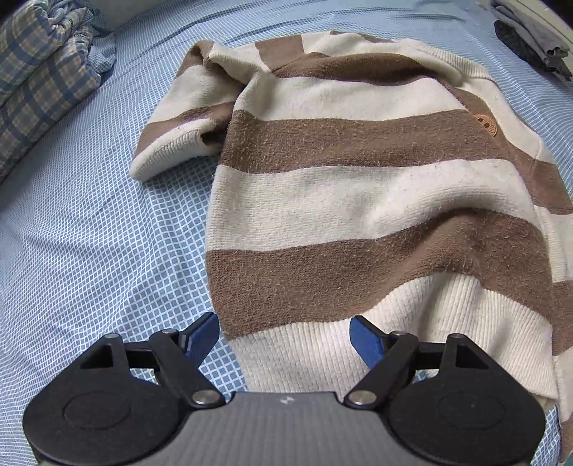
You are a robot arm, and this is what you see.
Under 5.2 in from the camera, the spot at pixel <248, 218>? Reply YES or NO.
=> NO
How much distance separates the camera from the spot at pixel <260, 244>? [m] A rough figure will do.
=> 0.23 m
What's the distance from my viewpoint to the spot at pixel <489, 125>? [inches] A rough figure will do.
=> 9 in
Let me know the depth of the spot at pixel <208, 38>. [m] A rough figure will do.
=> 0.39 m
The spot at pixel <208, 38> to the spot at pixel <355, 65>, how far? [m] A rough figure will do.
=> 0.31 m
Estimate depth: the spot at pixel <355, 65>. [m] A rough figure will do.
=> 0.28 m
